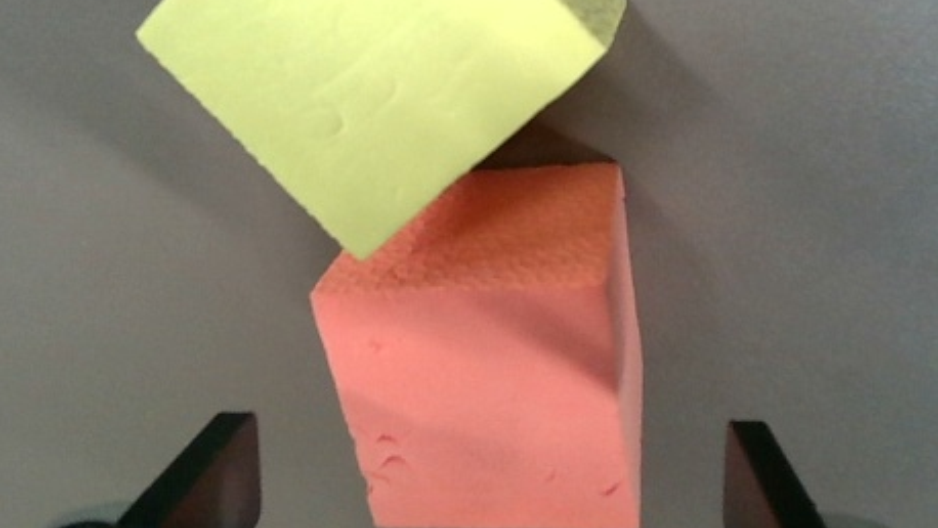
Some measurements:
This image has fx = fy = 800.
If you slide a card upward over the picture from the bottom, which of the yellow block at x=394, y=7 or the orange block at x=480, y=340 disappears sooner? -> the orange block
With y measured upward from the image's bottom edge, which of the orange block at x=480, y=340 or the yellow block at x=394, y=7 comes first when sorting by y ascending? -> the orange block
